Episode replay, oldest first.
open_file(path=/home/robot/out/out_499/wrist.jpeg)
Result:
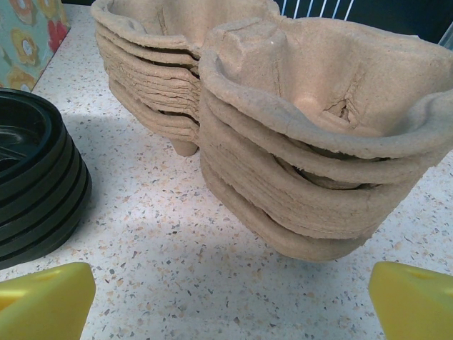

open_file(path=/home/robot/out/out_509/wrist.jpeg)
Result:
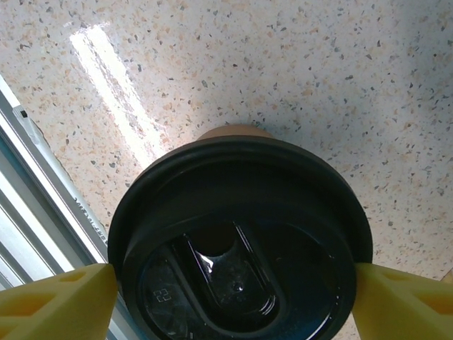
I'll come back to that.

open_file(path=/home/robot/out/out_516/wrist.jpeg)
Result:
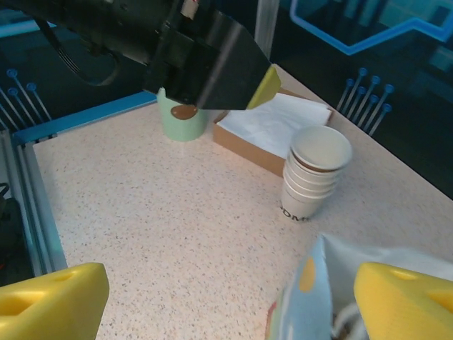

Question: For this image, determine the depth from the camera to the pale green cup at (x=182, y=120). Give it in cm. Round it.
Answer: 60cm

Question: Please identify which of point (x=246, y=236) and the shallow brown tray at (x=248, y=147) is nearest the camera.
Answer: Point (x=246, y=236)

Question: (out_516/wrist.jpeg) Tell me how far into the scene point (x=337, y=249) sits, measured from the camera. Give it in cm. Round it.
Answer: 23cm

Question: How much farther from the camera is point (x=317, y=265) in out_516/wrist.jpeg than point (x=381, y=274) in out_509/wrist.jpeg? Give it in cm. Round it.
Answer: 14cm

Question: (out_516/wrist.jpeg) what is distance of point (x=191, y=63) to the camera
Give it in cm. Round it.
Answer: 18cm

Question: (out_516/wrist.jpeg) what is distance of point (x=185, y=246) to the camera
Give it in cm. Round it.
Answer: 49cm

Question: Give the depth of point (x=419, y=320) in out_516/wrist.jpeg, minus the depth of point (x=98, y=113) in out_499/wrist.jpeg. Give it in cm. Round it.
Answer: -19cm

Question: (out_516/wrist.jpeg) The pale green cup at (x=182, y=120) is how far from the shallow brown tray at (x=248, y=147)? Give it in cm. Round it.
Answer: 15cm

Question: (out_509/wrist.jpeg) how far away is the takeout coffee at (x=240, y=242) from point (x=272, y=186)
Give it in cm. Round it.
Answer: 2cm

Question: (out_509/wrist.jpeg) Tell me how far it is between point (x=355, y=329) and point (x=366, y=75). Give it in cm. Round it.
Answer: 20cm

